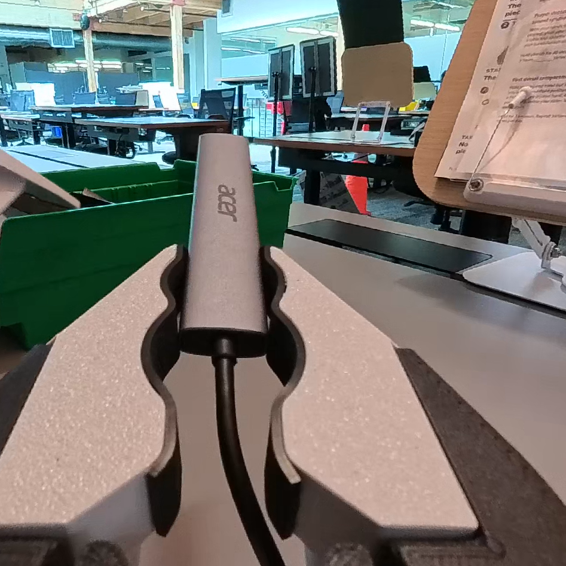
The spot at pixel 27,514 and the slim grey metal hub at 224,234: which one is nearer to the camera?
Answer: the spot at pixel 27,514
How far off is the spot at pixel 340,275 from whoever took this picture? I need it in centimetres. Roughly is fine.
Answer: 53 centimetres
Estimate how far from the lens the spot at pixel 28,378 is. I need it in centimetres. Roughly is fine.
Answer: 8 centimetres
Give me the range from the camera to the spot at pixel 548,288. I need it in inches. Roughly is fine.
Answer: 20 inches
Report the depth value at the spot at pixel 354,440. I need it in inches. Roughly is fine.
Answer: 3 inches
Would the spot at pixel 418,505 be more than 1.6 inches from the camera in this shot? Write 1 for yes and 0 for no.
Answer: 1
